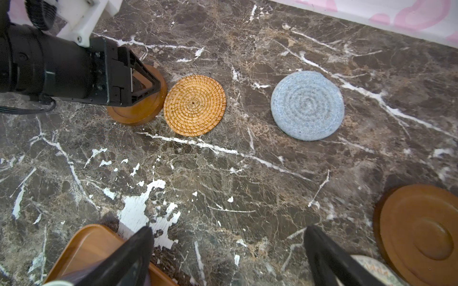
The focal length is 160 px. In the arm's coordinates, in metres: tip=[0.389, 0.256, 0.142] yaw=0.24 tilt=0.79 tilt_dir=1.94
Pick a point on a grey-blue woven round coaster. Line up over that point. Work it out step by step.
Grey-blue woven round coaster: pixel (307, 108)
Spot straight below the gripper: (238, 213)
Offset right in the image: about 0.108 m
Offset up in the image: about 0.137 m
Image right, in the arm's axes = (cos(yaw), sin(yaw)) = (cos(0.24), sin(0.24)) = (0.971, 0.238)
Image up, in the arm's axes = (-sin(yaw), cos(yaw)) = (-0.238, 0.971)
Move = offset right * image right + offset up * image up = 0.108 * (0.971, 0.238) + 0.137 * (-0.238, 0.971) = (0.072, 0.159) m
Target = tip + move = (0.389, 0.256) + (0.072, 0.159) = (0.461, 0.415) m
Length of the move = sqrt(0.072^2 + 0.159^2) = 0.175 m
Lined up before moving (within 0.02 m)? 0.175 >= 0.02, so no
